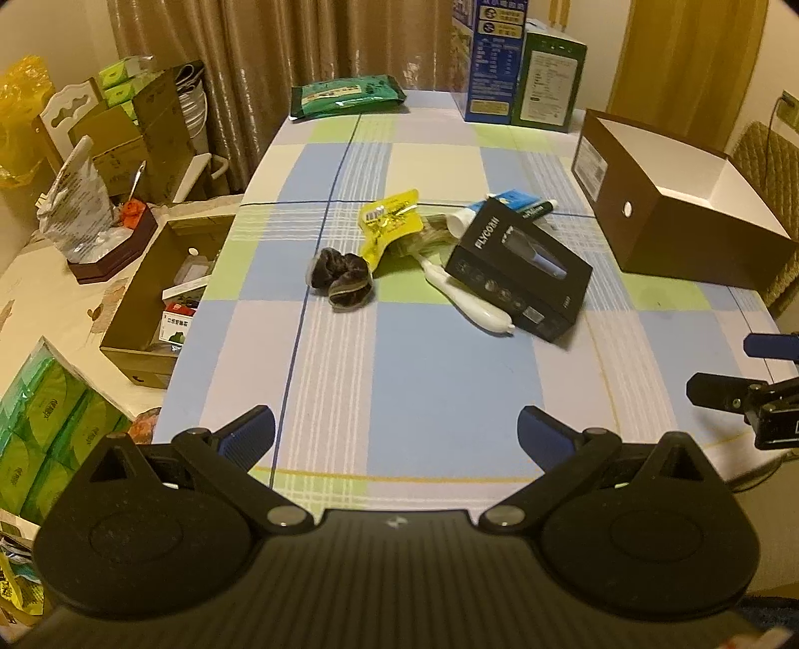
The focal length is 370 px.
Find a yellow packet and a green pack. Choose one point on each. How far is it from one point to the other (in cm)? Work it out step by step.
Yellow packet: pixel (387, 219), depth ≈ 38.2 cm
Green pack: pixel (359, 93), depth ≈ 60.3 cm
Difference across the image ≈ 32.3 cm
Depth difference = 60.3 - 38.2 = 22.1 cm
Straight-line distance = √(difference across the image² + depth difference²) = √(32.3² + 22.1²) = 39.1 cm
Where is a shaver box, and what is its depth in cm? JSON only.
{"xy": [520, 269], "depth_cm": 30.6}
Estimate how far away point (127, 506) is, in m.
0.051
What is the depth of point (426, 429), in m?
0.280
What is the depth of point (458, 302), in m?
0.347
